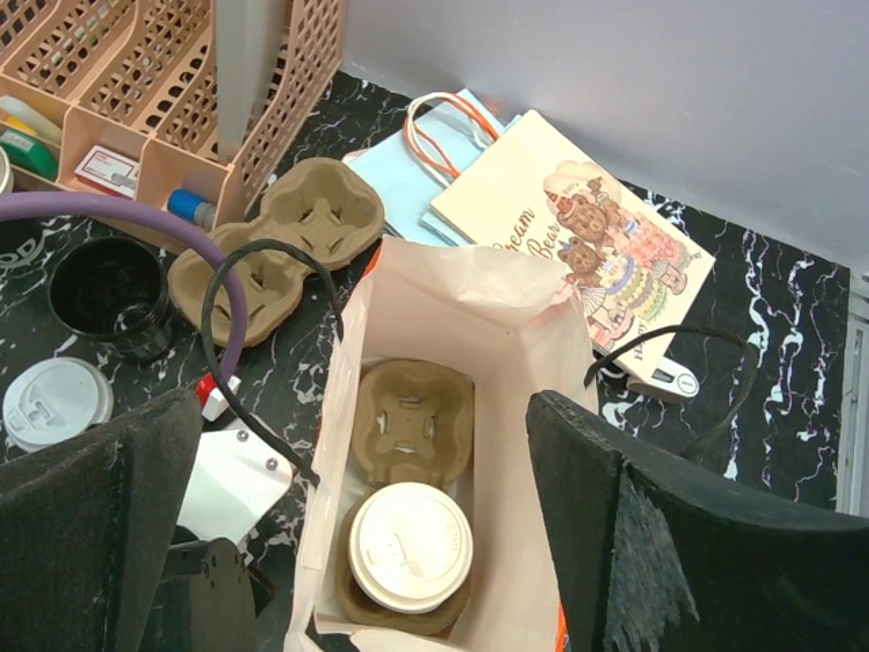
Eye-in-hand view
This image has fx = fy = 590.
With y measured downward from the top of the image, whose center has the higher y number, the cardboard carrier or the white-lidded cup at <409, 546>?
the white-lidded cup
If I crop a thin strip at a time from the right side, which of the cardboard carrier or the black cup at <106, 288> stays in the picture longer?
the black cup
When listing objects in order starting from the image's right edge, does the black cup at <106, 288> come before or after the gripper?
after
